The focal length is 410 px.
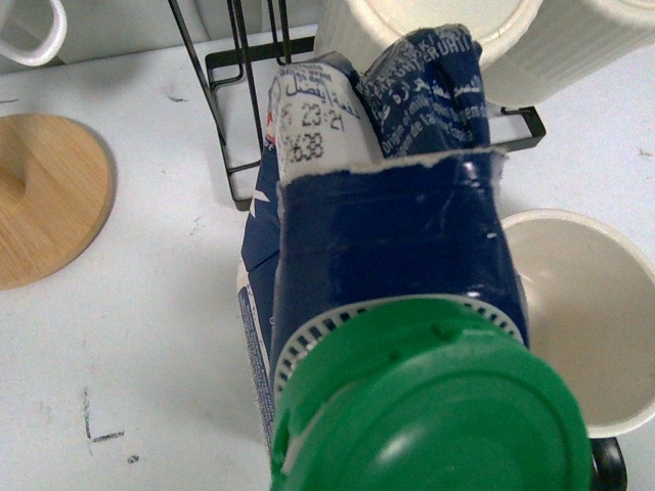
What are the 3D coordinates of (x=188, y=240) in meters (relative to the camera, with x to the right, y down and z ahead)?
(-0.091, -0.007, 0.267)

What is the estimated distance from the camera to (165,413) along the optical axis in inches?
9.00

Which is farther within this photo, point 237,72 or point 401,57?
point 237,72

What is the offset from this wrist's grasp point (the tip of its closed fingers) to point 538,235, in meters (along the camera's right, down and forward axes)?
(0.095, -0.029, 0.098)

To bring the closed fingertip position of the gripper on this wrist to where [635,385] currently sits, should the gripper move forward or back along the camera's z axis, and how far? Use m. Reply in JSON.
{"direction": "forward", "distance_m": 0.063}

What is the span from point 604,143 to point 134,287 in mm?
348

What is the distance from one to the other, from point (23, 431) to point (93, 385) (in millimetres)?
41

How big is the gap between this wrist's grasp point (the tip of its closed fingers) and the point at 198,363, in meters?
0.167

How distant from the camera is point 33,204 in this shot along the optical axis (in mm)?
258

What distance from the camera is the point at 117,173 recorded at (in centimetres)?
28.2

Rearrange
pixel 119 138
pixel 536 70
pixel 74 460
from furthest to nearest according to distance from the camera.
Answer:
pixel 119 138
pixel 74 460
pixel 536 70

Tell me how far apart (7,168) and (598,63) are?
0.343 metres

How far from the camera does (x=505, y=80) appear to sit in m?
0.205

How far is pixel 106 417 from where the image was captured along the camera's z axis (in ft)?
0.745

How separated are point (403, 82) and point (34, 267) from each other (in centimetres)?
26.6

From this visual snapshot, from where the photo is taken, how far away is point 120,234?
26.7 centimetres

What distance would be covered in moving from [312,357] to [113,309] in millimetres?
231

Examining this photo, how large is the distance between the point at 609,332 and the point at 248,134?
0.814 feet

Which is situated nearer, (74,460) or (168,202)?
(74,460)

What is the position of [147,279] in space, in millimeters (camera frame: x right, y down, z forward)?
(-113, 18, 257)

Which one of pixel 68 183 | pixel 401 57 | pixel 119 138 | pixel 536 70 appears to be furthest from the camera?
pixel 119 138

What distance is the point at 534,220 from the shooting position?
183 millimetres

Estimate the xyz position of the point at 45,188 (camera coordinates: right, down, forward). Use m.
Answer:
(-0.183, -0.041, 0.262)

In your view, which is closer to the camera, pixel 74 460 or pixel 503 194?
pixel 74 460

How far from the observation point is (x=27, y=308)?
0.248 metres

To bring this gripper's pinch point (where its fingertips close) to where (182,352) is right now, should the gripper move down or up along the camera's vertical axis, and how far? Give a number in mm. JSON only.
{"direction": "down", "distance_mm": 38}

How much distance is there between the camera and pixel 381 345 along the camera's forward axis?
0.183ft
